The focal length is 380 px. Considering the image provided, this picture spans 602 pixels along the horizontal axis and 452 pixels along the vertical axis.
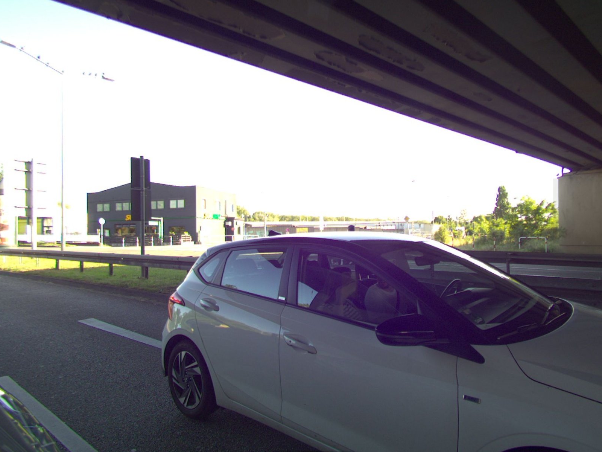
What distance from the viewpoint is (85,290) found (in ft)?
32.9

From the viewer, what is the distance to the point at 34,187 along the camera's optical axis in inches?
847

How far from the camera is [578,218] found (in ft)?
66.7

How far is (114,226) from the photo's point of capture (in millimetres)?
52567

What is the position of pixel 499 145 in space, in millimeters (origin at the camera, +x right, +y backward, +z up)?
(8396, -15583, 3288)

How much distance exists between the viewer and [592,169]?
20274mm

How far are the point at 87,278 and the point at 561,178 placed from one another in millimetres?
23739

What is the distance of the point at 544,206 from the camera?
47512 mm

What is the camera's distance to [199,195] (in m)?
49.3

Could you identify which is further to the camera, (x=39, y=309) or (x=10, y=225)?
(x=10, y=225)

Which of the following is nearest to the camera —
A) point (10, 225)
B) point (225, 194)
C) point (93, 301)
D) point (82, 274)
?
point (93, 301)

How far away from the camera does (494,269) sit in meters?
2.63

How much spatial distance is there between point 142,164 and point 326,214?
574 inches

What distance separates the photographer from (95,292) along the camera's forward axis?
9751mm

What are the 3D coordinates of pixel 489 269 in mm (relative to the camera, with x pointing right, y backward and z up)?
(1363, -2664, -306)

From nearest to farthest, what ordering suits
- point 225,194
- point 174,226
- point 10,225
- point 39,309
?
1. point 39,309
2. point 10,225
3. point 174,226
4. point 225,194

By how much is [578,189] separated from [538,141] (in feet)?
27.1

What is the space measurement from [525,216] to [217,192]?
41.7 metres

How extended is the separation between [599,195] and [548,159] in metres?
4.20

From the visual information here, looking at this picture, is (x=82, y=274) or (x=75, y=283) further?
(x=82, y=274)

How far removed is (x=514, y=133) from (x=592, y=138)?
624cm

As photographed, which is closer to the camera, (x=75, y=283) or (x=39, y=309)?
(x=39, y=309)

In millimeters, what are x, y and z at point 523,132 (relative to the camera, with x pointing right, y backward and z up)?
(8294, -13682, 3394)
